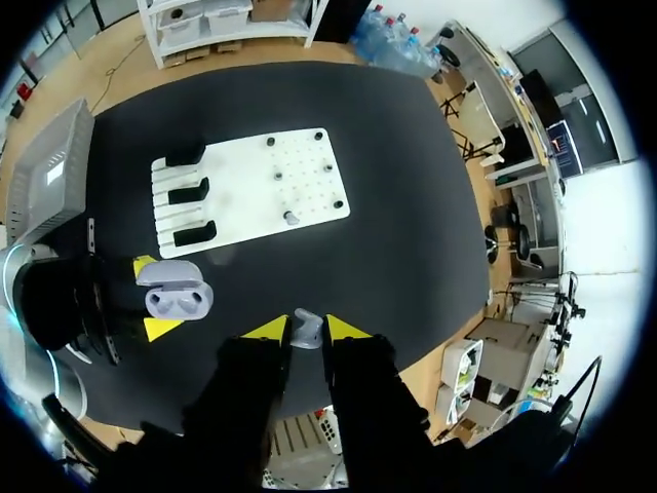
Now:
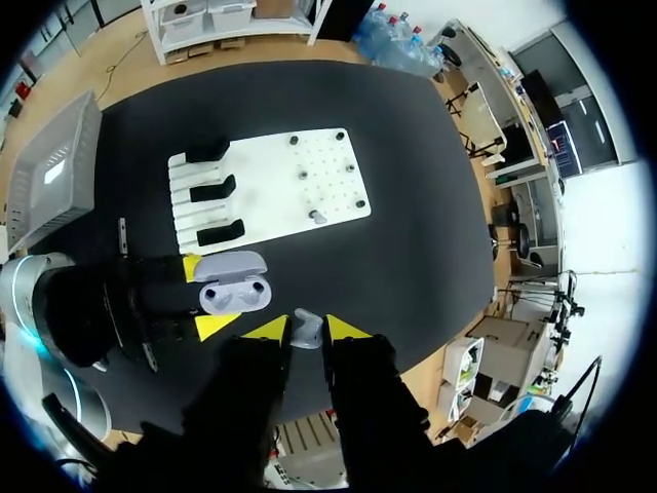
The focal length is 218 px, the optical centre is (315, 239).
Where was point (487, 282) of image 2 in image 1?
[481, 285]
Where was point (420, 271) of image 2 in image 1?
[405, 274]
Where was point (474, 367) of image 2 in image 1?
[473, 369]
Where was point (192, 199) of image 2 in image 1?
[170, 202]
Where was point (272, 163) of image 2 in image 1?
[248, 165]
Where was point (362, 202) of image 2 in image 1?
[340, 203]
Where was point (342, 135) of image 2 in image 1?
[321, 135]
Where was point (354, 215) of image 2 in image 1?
[332, 215]
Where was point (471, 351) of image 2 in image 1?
[470, 354]
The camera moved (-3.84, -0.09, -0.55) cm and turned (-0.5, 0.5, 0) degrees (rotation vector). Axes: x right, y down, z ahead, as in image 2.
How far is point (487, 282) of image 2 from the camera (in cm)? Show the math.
Same point in image 1: (481, 285)
Lens distortion: too large to triangulate
Depth ~ 44.6 cm
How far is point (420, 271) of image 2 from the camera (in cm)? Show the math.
Same point in image 1: (405, 274)
Lens distortion: too large to triangulate
Depth ~ 37.3 cm
